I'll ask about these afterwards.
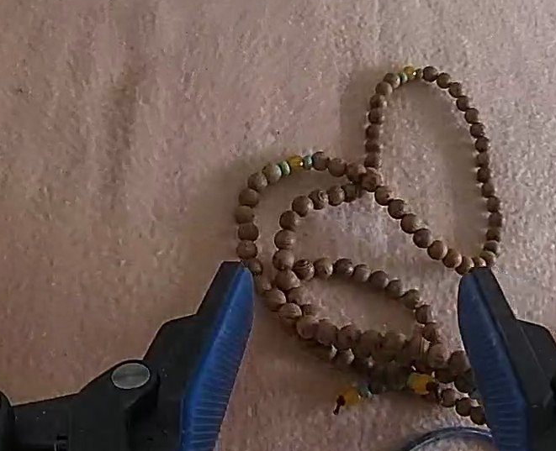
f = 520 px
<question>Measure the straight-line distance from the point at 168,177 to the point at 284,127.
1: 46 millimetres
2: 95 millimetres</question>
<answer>1</answer>
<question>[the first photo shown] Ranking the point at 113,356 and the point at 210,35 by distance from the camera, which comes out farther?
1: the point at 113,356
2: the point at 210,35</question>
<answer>2</answer>
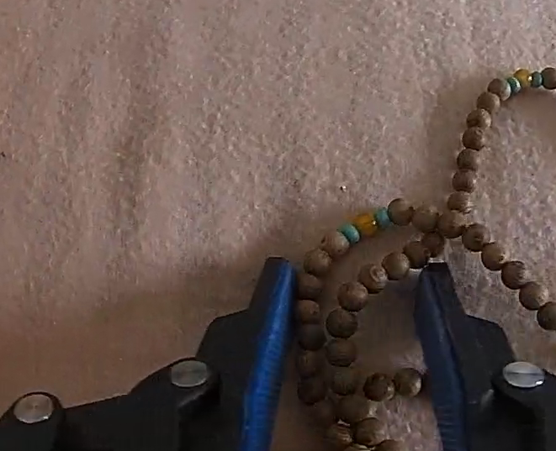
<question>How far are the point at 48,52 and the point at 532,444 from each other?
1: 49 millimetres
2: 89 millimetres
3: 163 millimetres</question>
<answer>3</answer>
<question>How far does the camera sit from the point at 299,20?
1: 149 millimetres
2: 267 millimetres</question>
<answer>1</answer>
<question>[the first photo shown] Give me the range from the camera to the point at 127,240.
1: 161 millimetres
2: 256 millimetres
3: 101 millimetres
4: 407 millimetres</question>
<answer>1</answer>
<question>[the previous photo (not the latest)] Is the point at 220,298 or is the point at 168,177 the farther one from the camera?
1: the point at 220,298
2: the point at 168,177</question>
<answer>2</answer>
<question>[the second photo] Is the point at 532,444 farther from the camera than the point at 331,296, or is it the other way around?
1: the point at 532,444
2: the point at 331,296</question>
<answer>2</answer>
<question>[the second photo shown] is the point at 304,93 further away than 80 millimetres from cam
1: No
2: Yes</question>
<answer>2</answer>
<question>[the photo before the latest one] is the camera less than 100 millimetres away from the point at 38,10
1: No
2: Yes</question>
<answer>1</answer>
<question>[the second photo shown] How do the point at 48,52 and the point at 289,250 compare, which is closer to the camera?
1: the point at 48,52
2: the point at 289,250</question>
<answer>2</answer>
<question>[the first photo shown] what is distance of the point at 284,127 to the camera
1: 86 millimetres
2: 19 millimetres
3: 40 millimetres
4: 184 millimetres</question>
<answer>4</answer>
